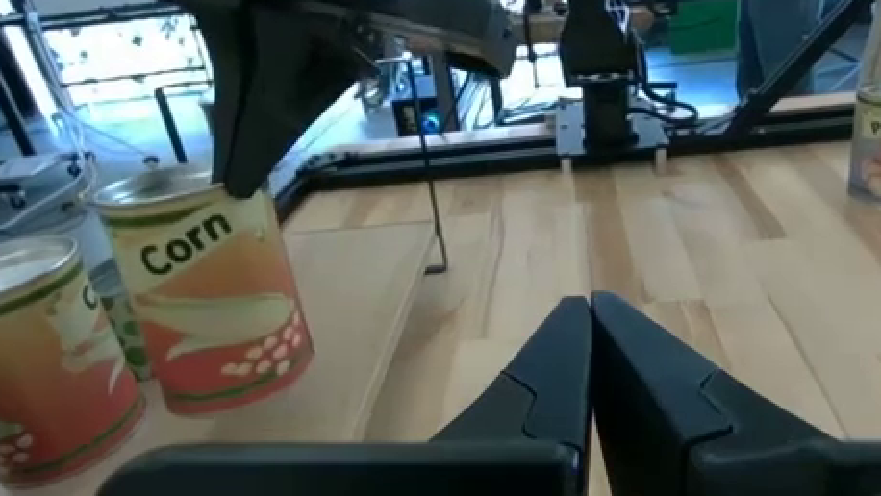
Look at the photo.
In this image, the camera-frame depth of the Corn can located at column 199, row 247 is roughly 0.26 meters.
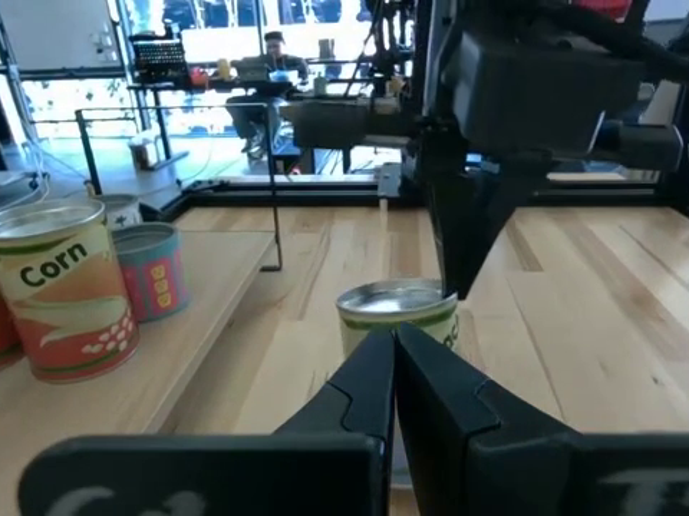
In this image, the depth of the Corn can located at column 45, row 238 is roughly 0.25 meters.
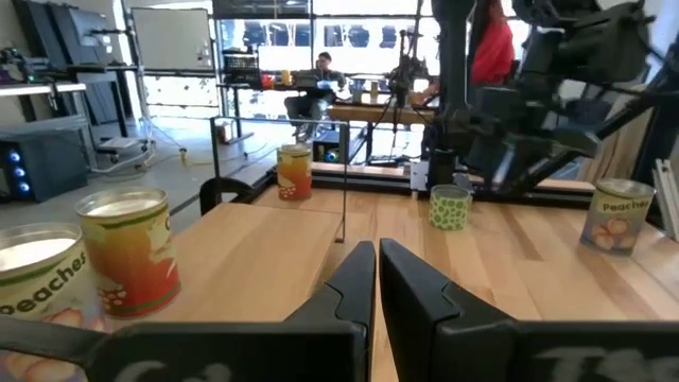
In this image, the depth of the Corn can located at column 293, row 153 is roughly 0.64 meters.
